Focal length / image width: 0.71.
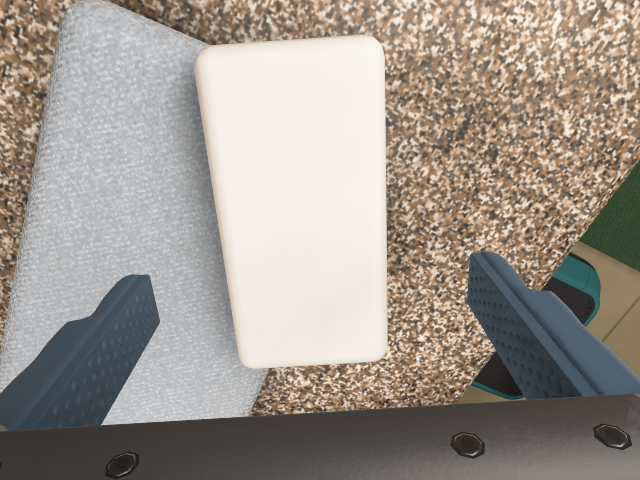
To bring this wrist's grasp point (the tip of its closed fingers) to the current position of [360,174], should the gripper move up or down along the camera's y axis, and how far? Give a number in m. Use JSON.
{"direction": "up", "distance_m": 0.049}

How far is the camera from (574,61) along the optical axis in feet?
0.93

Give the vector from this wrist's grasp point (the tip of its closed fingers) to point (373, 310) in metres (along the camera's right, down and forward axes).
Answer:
(0.033, 0.022, 0.092)

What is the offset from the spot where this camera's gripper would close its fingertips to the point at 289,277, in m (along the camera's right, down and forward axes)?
(-0.013, 0.003, 0.083)

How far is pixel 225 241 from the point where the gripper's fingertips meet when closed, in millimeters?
91

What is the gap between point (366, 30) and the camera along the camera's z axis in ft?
0.90

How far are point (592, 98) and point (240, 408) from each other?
31.2cm

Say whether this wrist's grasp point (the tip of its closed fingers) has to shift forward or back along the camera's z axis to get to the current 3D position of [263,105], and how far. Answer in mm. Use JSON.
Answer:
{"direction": "forward", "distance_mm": 50}

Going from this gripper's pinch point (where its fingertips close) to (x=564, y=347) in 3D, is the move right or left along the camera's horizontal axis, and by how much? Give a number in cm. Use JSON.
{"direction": "right", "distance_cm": 5.9}

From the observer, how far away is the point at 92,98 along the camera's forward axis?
0.801ft

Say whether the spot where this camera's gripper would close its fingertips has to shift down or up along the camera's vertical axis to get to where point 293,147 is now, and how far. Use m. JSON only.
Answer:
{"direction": "up", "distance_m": 0.062}

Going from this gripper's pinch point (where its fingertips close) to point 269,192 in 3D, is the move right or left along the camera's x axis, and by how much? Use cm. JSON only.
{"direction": "left", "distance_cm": 2.2}

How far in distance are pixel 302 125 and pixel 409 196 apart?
0.12m

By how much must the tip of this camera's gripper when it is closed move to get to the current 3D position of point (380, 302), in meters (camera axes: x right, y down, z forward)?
(0.037, 0.017, 0.091)

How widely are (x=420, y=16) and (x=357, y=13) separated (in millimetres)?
37

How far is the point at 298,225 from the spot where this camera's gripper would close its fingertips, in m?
0.08

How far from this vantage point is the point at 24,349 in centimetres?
30.3

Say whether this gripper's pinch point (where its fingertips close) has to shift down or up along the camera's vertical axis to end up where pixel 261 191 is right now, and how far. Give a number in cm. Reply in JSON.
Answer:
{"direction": "up", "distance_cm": 4.1}

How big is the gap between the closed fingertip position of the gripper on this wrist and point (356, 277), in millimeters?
87

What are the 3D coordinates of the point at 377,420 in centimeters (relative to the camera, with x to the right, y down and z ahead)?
(0.9, 2.8, 7.2)
